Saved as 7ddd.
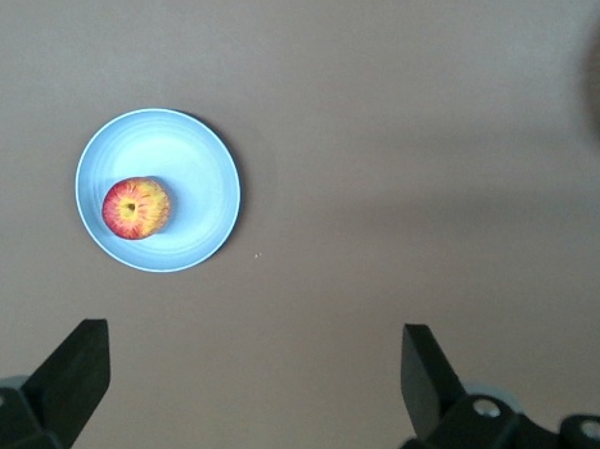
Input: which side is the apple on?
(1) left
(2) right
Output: (1) left
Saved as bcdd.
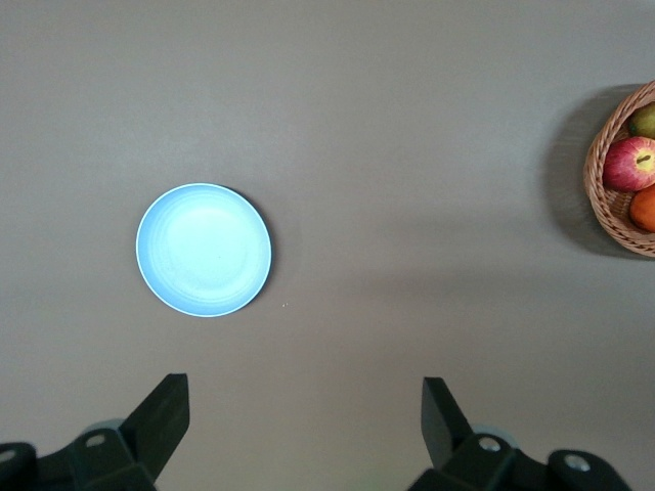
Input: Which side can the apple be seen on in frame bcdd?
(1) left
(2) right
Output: (2) right
